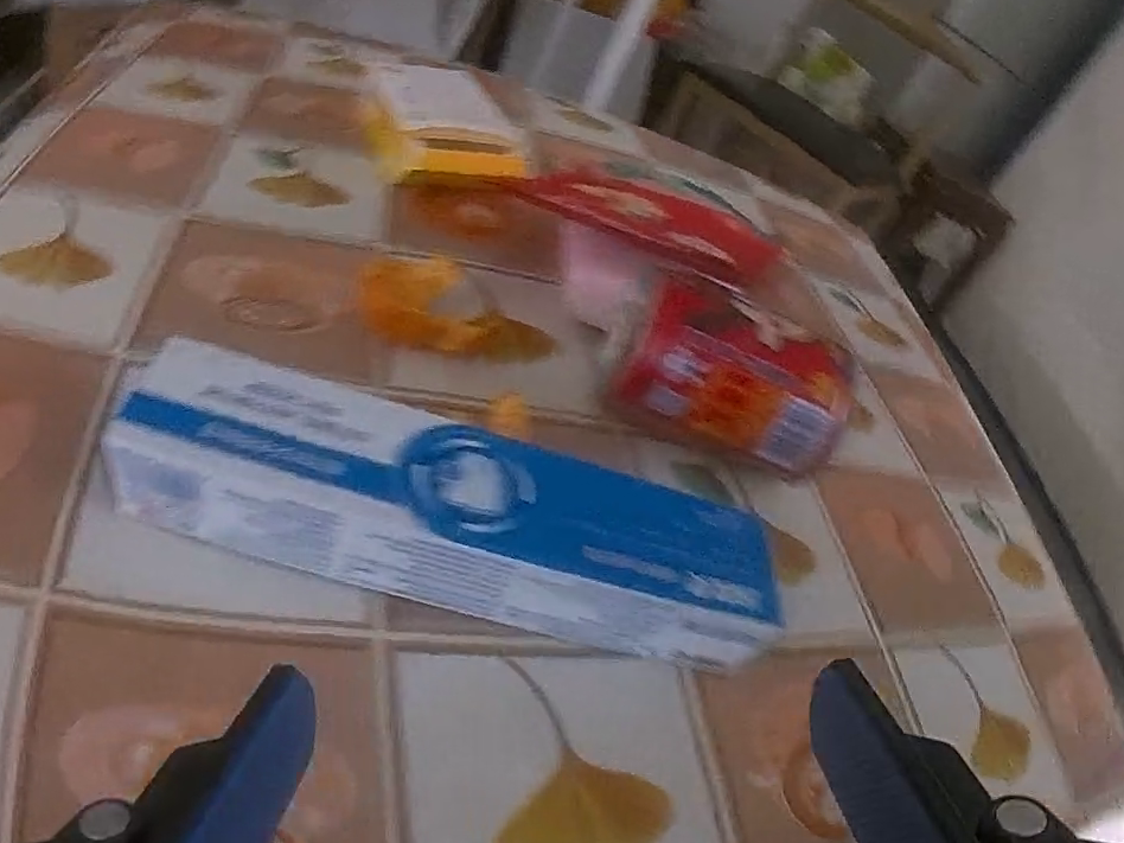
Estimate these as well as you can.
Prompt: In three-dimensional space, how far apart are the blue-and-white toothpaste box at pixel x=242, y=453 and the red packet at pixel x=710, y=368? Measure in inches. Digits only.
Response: 6.4

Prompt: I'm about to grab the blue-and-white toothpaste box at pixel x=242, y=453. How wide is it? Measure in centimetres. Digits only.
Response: 5.3

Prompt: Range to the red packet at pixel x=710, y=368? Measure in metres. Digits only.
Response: 0.259

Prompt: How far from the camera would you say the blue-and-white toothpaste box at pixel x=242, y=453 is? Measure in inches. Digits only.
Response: 7.0

